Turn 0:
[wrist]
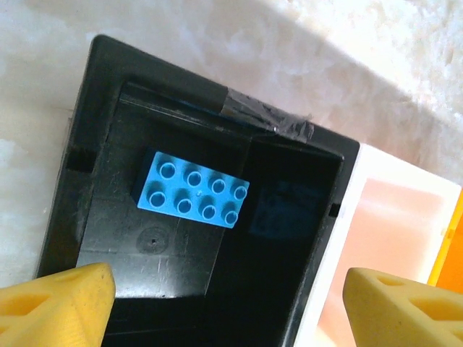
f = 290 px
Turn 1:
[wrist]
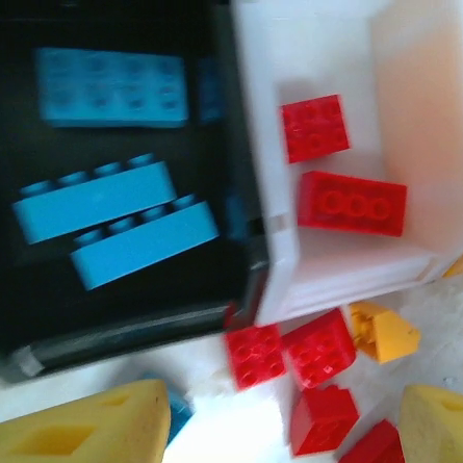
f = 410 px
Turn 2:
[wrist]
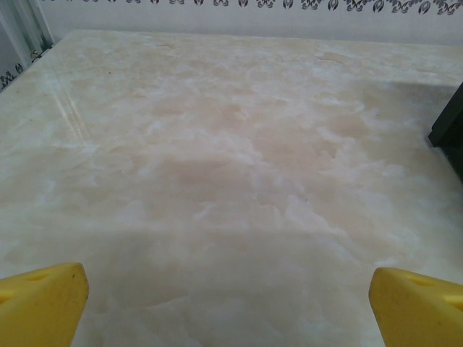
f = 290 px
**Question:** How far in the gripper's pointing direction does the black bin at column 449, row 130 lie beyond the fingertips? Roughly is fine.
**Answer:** Roughly 0.15 m

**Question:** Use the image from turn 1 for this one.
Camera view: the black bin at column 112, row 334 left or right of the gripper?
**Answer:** Left

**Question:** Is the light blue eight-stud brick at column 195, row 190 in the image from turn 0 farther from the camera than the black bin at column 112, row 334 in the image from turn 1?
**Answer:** No

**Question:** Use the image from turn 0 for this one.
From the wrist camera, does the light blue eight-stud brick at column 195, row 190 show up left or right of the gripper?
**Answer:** Left

